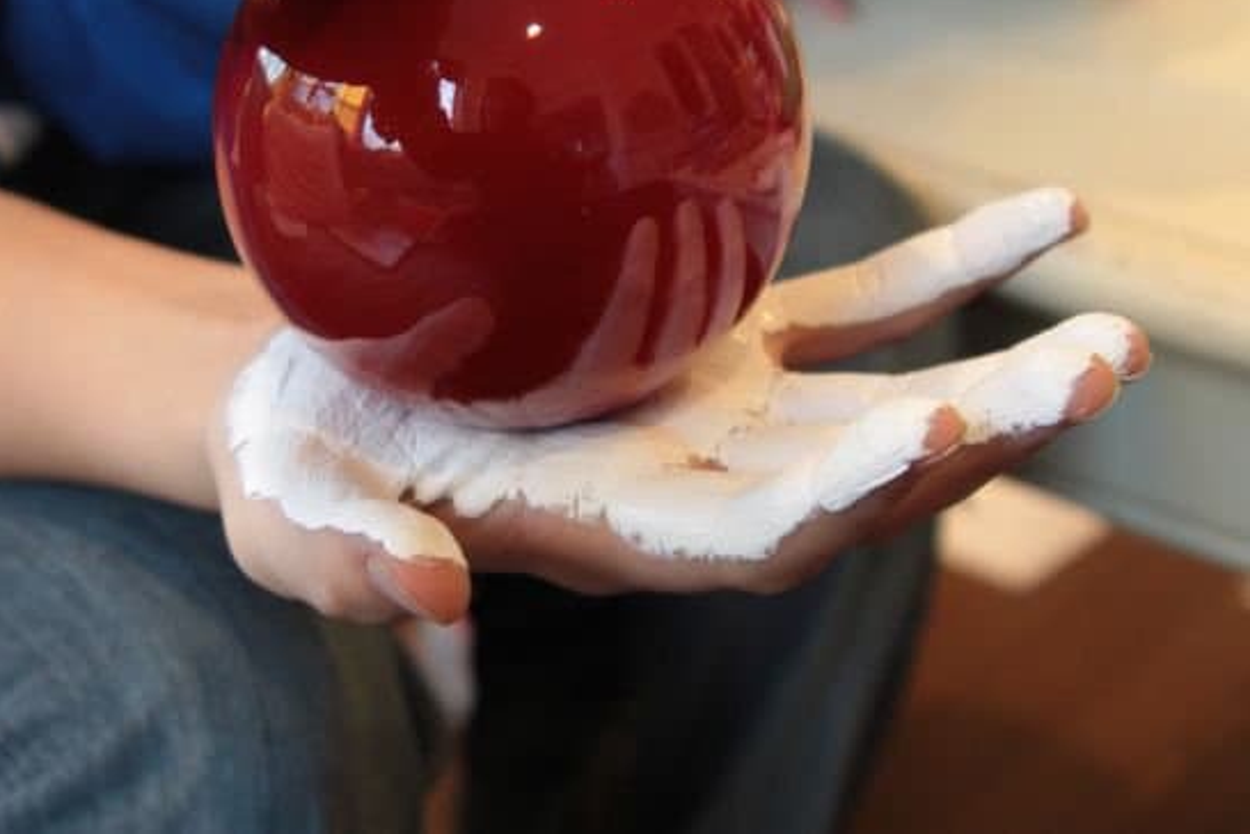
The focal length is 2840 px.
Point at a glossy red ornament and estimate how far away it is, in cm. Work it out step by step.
Pixel: (513, 138)
Endpoints: (220, 179), (802, 97)
Size in pixels = √((802 - 220)² + (179 - 97)²) = 588 px
Actual size ≈ 9.5 cm
Depth = focal length × actual size / size in pixels = 2840 × 9.5 / 588 = 45.9 cm
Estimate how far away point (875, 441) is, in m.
0.447
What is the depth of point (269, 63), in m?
0.465
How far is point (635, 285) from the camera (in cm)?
46.4
